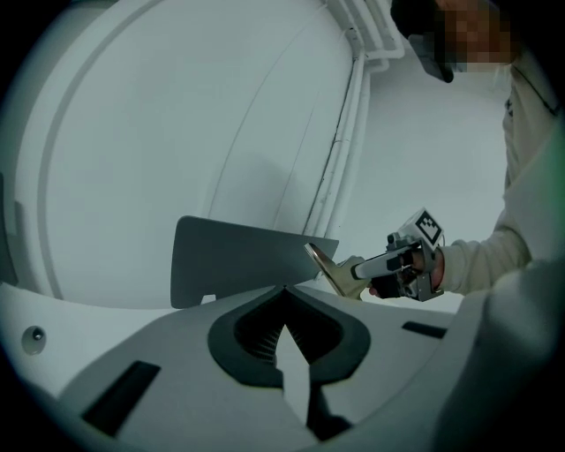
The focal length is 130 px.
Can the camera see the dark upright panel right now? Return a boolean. true
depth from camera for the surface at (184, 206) 12.3 inches
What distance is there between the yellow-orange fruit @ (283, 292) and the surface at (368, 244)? no yellow-orange fruit visible
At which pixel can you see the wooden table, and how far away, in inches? not in view
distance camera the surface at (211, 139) 12.1 inches
